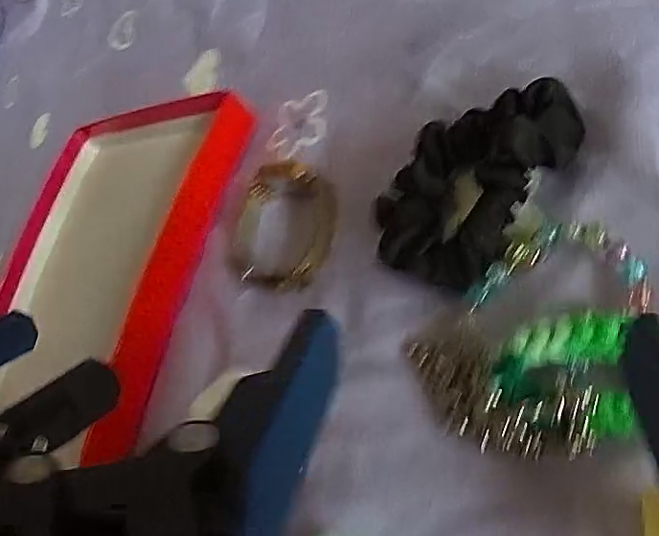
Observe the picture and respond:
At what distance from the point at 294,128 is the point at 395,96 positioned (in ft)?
0.220

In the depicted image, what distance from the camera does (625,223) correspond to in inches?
6.80

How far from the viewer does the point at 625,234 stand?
17.2 centimetres

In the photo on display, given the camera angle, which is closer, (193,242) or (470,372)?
(470,372)

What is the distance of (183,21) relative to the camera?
446mm

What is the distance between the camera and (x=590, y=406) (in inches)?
5.93

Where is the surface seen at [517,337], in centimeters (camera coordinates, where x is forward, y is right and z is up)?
(16.8, 5.4, -2.1)

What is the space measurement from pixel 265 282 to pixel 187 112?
15.4 cm

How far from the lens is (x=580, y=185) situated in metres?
0.189

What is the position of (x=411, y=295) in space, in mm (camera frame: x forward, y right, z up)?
(219, 30, -10)

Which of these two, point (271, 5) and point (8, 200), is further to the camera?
point (8, 200)

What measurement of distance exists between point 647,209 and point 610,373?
0.187ft

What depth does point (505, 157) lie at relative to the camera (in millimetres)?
190

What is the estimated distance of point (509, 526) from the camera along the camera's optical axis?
159mm

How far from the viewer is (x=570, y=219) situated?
188 millimetres

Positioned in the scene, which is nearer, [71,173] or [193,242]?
[193,242]

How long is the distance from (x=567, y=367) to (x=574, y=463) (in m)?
0.029
